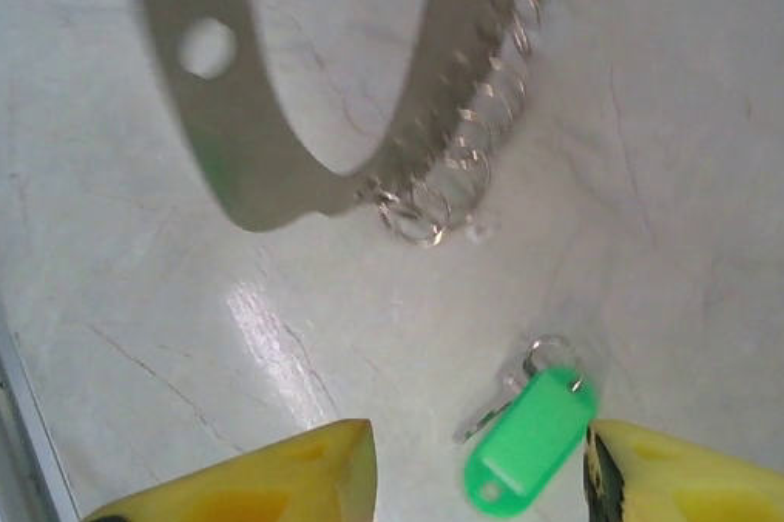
Which half of the photo should I crop off to keep the green key seen at <527, 434>, left or right? Answer: left
Which vertical line of a 3x3 composition grid lies farther from the green key seen at <527, 434>: left or right? Answer: left
